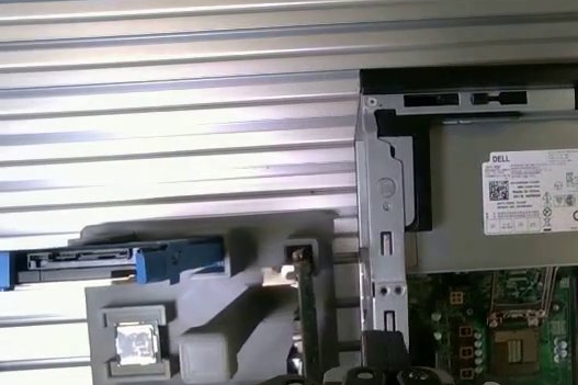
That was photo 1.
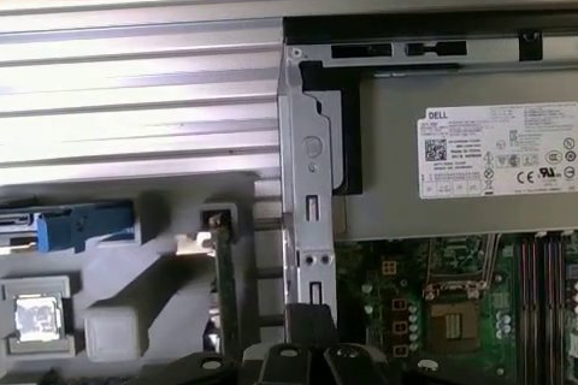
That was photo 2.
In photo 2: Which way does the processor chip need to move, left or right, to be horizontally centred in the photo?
right

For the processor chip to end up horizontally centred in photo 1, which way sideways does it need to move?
right

